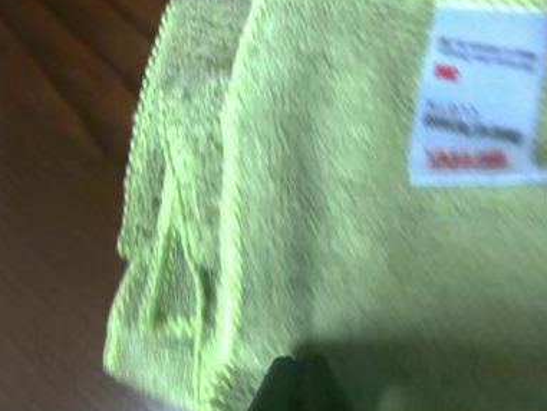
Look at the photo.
Is the width of the small white tag seen at [477, 111] greater than 0.52 in? Answer in JSON.
=> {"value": true}
In camera-relative terms, what left/right, up/down and forward/back movement carries the cloth seen at [524, 319] to the position of the small white tag seen at [477, 111]? I need it in inches. Use signs: + is right and down and forward. Answer in JSON.
=> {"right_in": -0.3, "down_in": -2.0, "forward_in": 0.3}
